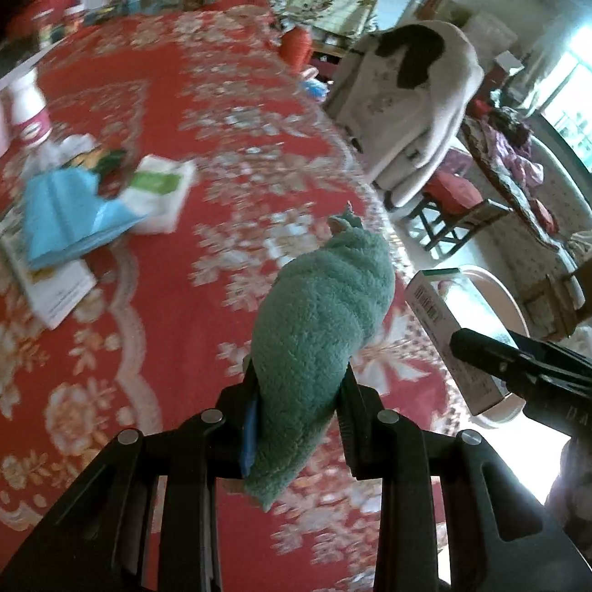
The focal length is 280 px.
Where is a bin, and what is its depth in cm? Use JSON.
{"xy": [503, 292], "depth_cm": 40.8}
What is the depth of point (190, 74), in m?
0.335
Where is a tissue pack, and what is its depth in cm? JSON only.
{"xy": [161, 191], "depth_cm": 20.0}
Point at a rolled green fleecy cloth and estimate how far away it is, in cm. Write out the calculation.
Pixel: (325, 310)
Endpoints: (253, 329), (343, 376)
Span in the image = sqrt((343 - 253)^2 + (376 - 329)^2) = 102 px
True span: about 3.7 cm
Distance from the camera = focal length * true span / span in the image = 280 * 3.7 / 102 = 10.2 cm
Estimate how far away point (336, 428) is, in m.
0.182
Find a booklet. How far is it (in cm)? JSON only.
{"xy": [57, 287], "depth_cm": 13.0}
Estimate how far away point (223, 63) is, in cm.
38.3
